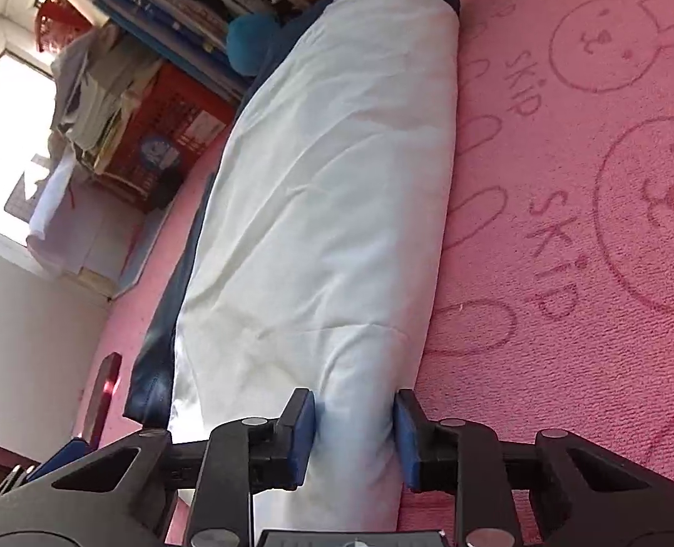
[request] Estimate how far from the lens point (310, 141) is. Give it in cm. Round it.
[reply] Around 19 cm
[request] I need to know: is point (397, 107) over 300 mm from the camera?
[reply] No
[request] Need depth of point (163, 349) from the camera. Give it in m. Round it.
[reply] Around 0.32 m
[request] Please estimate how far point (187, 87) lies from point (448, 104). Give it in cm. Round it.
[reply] Around 48 cm
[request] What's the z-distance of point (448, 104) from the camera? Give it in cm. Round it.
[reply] Around 22 cm
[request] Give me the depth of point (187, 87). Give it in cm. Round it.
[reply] Around 58 cm
